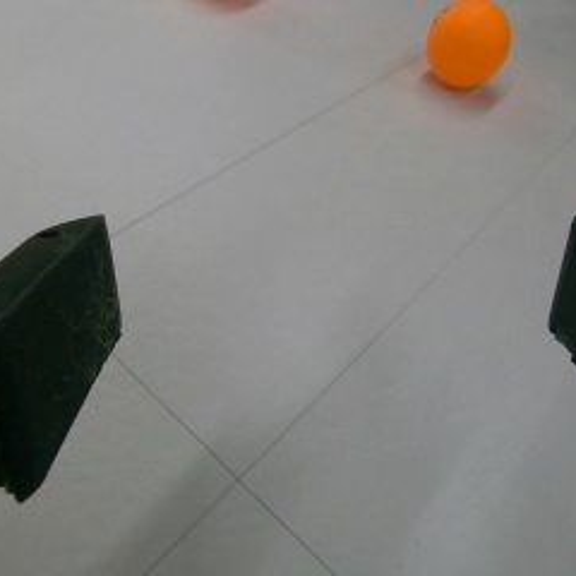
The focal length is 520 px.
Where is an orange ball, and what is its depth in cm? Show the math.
Position in the image: (469, 30)
Edges: (428, 44), (510, 44)
Span in the image = 510 - 428 = 82 px
True span ~ 3.8 cm
Distance = focal length * true span / span in the image = 520 * 3.8 / 82 = 24.1 cm
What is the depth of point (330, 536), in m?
0.129
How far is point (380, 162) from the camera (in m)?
0.224
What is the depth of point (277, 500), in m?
0.132
